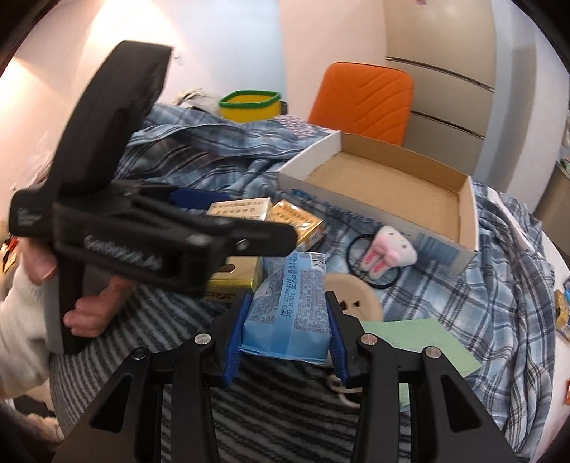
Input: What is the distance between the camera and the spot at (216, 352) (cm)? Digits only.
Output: 6.9
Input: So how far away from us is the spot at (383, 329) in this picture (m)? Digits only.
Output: 0.124
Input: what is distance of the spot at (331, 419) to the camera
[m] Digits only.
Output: 0.088
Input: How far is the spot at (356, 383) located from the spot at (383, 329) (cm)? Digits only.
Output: 7.7
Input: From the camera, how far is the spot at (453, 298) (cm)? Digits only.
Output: 15.5
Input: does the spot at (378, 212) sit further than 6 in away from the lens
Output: Yes.
